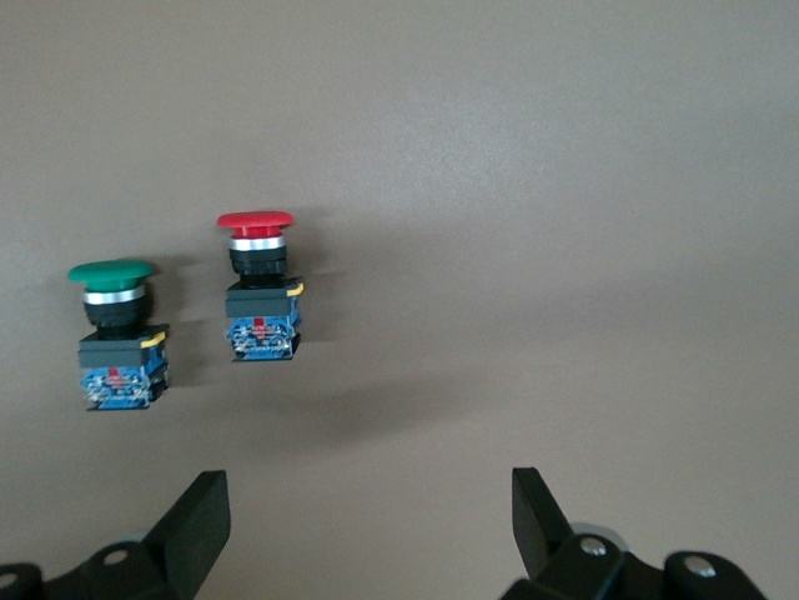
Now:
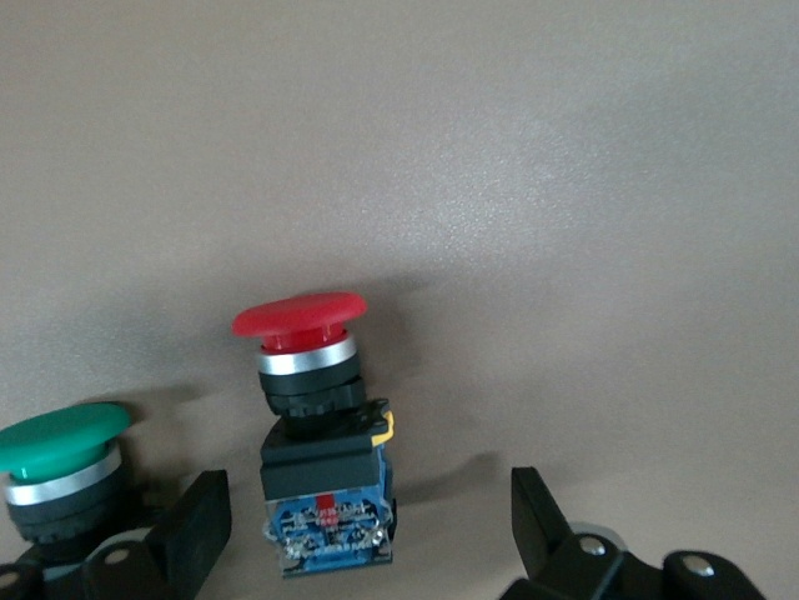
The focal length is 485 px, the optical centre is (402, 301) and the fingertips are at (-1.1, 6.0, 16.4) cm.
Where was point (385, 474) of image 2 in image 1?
[295, 317]
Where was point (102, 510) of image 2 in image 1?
[134, 315]
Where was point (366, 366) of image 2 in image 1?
[291, 256]
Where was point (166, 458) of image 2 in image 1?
[170, 297]
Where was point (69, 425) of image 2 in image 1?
[117, 266]
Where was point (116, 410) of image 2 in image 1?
[143, 263]
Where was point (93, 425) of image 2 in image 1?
[131, 267]
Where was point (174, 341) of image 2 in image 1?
[178, 229]
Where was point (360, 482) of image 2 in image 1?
[278, 313]
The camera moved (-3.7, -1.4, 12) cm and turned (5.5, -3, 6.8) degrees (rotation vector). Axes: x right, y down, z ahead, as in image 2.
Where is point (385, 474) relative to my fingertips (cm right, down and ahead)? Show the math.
Same point in image 1: (295, 317)
Lens distortion: small
Corrected for the turn = (295, 317) rotated by (-5.5, 3, -6.8) degrees = (326, 375)
Parallax in y = 375 - 474 = -99 px
Pixels from centre = 375 - 301 = 74 px
Depth = (focal length · move down - pixels from centre · move ahead) / parallax = (485 · (-1.4) - 74 · 12) / (-99) = (-679 - 888) / (-99) = -1567 / (-99) = 15.8 cm
Right of the camera = (x - centre x) · depth / focal length = (385 - 402) · 15.8 / 485 = -0.6 cm
Down from the camera = (y - centre y) · depth / focal length = (474 - 301) · 15.8 / 485 = 5.6 cm
From the fingertips = (right, down, depth) - fingertips = (-0.6, 5.6, 15.8) - (-1.1, 6.0, 16.4) = (0.5, -0.4, -0.6) cm
Would closing now pinch that exact spot? yes
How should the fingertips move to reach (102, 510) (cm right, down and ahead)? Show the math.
Same point in image 1: (134, 315)
Lens distortion: small
Corrected for the turn = (134, 315) rotated by (-5.5, 3, -6.8) degrees = (170, 391)
Parallax in y = 391 - 510 = -119 px
Pixels from centre = 391 - 301 = 90 px
Depth = (focal length · move down - pixels from centre · move ahead) / parallax = (485 · (-1.4) - 90 · 12) / (-119) = (-679 - 1080) / (-119) = -1759 / (-119) = 14.8 cm
Right of the camera ≈ -9.3 cm
Down from the camera ≈ 6.5 cm
From the fingertips = (right, down, depth) - fingertips = (-9.3, 6.5, 14.8) - (-1.1, 6.0, 16.4) = (-8.2, 0.5, -1.6) cm
Would closing now pinch that exact spot? no
